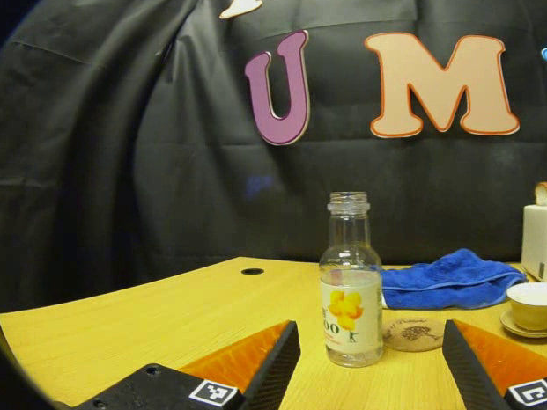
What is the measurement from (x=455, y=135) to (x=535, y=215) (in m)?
0.260

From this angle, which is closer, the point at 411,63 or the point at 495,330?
the point at 495,330

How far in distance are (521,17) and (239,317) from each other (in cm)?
101.0

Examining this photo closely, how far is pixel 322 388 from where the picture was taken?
0.210 m

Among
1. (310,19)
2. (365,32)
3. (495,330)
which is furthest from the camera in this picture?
(310,19)

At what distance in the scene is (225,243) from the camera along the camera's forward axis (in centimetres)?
82.5

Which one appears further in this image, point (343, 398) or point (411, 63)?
point (411, 63)

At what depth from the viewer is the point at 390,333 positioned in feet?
0.950

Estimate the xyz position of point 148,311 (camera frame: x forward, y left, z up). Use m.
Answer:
(0.421, 0.231, -0.195)

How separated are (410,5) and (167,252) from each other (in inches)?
42.14

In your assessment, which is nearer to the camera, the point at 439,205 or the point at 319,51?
the point at 439,205

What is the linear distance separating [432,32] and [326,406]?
0.805 meters

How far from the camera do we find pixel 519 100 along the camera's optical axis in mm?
407

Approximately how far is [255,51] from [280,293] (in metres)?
0.728

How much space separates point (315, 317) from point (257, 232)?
0.415 m

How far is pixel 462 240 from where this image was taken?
521 millimetres

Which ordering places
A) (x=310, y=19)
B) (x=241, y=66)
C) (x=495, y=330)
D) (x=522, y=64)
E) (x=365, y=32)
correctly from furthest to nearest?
1. (x=241, y=66)
2. (x=310, y=19)
3. (x=365, y=32)
4. (x=522, y=64)
5. (x=495, y=330)

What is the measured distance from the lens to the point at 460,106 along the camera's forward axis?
473mm

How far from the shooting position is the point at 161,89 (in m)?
0.842

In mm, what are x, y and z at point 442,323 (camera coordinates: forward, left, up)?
(288, -205, -182)

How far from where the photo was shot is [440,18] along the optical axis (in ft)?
1.528

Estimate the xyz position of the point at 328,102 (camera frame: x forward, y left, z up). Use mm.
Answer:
(626, -119, 279)

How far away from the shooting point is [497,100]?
43.0 cm
